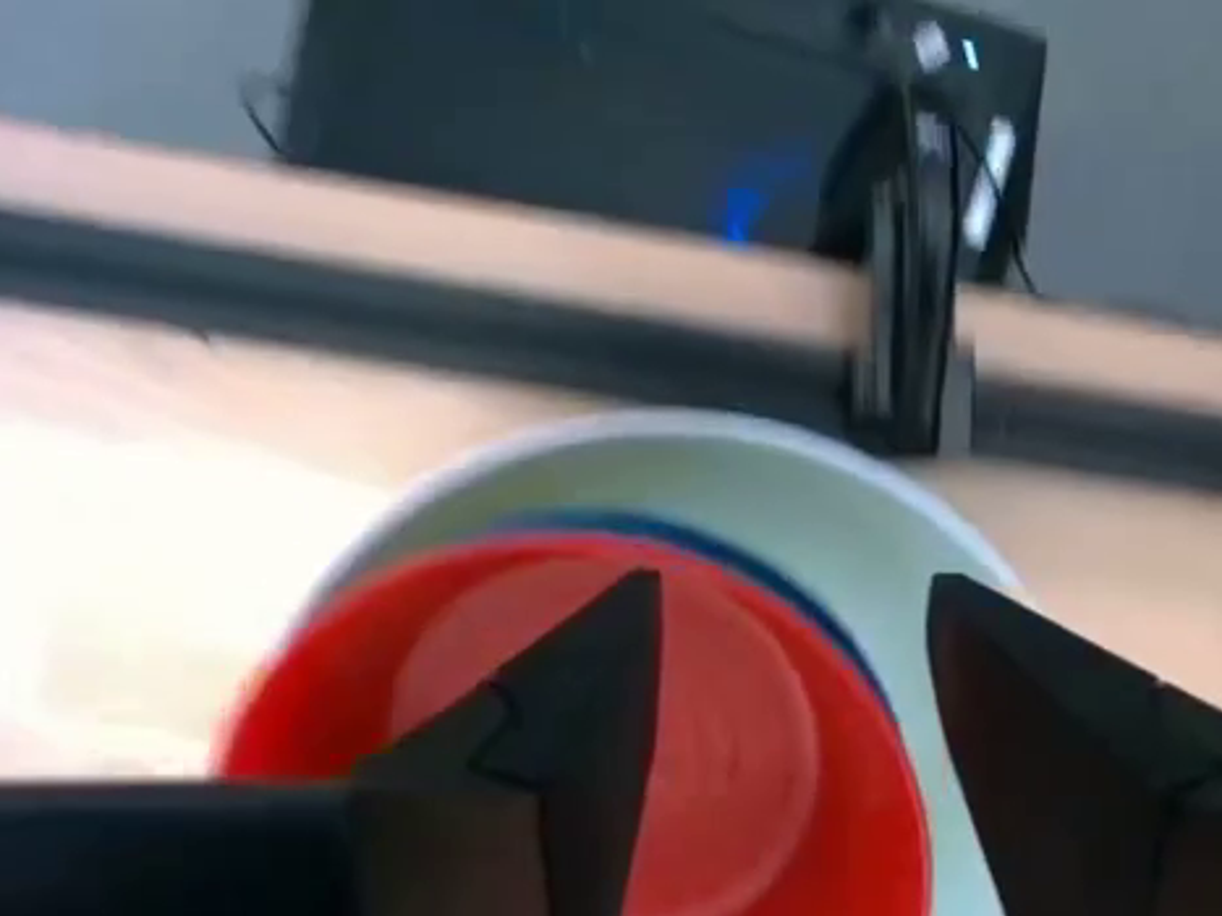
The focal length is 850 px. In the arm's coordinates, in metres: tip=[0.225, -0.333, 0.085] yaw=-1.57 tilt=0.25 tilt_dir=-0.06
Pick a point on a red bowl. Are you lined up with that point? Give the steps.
Red bowl: pixel (705, 783)
Going straight down, the gripper lands at: (772, 522)
Offset right in the picture ≈ -0.014 m
Offset up in the picture ≈ -0.045 m
Picture right, in the arm's axes = (cos(yaw), sin(yaw)) = (cos(-1.57), sin(-1.57)) = (0.001, -1.000)
Picture up, in the arm's axes = (-sin(yaw), cos(yaw)) = (1.000, 0.001)
Move = offset right × picture right + offset up × picture up = -0.014 × (0.001, -1.000) + (-0.045) × (1.000, 0.001) = (-0.045, 0.014) m
New position = tip + move = (0.225, -0.333) + (-0.045, 0.014) = (0.180, -0.319) m
Distance to move = √((-0.045)² + 0.014²) = 0.047 m
Lined up (within 0.02 m)? 0.047 ≥ 0.02, so no
